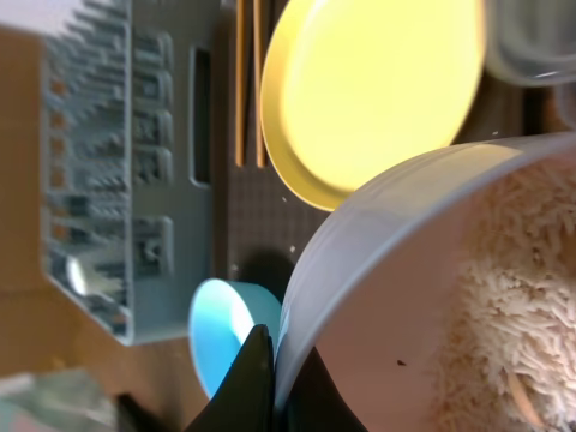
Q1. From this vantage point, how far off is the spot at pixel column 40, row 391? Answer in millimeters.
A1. about 912mm

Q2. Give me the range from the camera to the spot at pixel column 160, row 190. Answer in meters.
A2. about 0.392m

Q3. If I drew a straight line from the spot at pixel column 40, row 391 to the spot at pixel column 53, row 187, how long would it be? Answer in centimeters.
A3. about 52.7cm

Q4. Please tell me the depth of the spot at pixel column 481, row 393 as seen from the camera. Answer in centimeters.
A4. about 13.2cm

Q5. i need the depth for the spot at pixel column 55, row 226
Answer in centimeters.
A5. about 74.7cm

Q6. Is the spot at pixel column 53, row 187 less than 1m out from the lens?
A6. yes

